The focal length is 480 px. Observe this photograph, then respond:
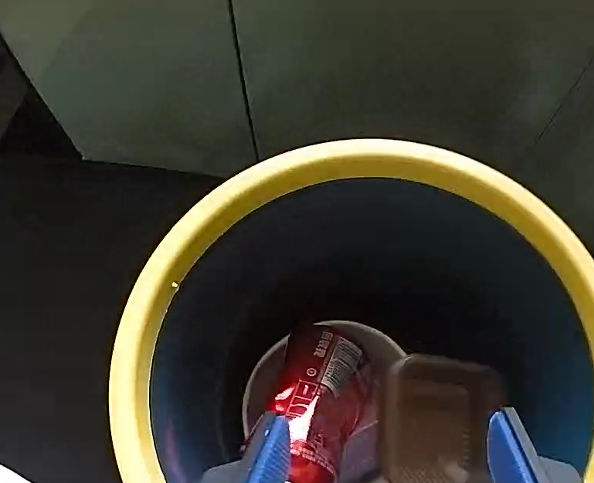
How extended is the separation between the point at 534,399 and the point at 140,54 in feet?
2.041

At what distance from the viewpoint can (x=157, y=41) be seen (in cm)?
57.1

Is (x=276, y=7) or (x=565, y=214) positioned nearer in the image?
(x=276, y=7)

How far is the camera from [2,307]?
2.858 feet

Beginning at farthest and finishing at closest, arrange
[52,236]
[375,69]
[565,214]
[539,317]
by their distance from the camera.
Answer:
1. [52,236]
2. [565,214]
3. [375,69]
4. [539,317]

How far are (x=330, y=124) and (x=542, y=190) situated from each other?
0.338 metres

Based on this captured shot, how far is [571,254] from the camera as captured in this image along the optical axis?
0.195 meters

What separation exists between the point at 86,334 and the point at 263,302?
27.04 inches

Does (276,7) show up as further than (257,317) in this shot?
Yes

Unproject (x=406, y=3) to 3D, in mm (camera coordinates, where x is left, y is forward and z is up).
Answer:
(-100, 435, 247)

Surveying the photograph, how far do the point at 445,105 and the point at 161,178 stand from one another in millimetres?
585

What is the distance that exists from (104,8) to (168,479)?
56.1 cm

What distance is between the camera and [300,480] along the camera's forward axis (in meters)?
0.239

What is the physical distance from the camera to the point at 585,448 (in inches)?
6.88

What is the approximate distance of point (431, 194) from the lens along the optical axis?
225 mm

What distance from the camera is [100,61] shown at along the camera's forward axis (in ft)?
2.058

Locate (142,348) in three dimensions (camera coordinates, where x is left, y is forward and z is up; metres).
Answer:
(0.068, 0.196, -0.044)

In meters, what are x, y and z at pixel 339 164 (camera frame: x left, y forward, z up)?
(-0.019, 0.225, 0.037)

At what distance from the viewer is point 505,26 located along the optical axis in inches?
16.46

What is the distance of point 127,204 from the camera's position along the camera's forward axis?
921mm

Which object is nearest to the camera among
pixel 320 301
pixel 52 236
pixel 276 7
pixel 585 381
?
pixel 585 381

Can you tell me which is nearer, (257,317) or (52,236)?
(257,317)

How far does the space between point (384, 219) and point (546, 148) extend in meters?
0.447
